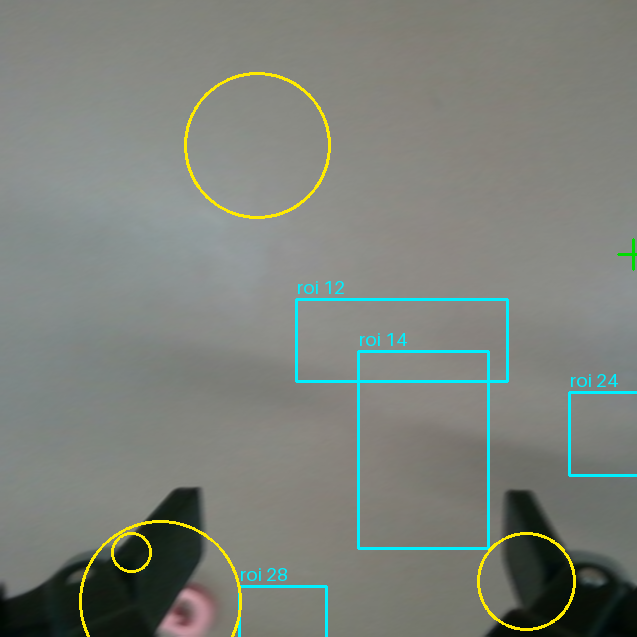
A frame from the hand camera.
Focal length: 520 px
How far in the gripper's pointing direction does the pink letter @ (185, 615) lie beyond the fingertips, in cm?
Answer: 15.5
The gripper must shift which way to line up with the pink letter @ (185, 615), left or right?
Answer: left
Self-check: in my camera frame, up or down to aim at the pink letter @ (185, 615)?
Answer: down
